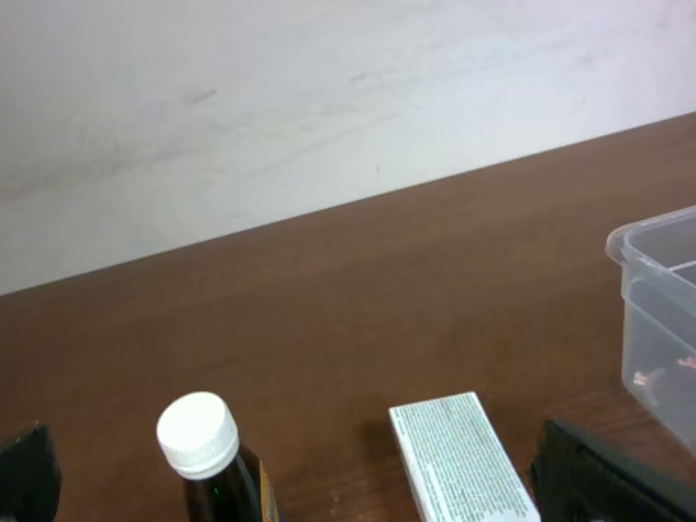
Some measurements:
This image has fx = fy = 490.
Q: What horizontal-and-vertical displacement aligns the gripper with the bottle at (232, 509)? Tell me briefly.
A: Move the gripper 2.5 centimeters left and 9.0 centimeters down.
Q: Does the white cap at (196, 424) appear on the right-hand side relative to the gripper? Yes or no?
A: no
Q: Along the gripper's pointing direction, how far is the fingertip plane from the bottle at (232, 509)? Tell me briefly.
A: Roughly 5.7 centimeters ahead of the tips.
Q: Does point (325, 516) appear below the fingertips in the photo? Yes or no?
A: Yes.
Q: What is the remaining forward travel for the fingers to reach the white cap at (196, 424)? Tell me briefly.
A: Approximately 6.2 centimeters.
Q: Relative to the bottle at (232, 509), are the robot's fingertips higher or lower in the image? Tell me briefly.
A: In the image, the robot's fingertips appear higher than the bottle at (232, 509).
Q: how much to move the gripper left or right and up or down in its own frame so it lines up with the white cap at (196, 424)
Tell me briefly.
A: Go 3.6 centimeters left and 5.2 centimeters down.
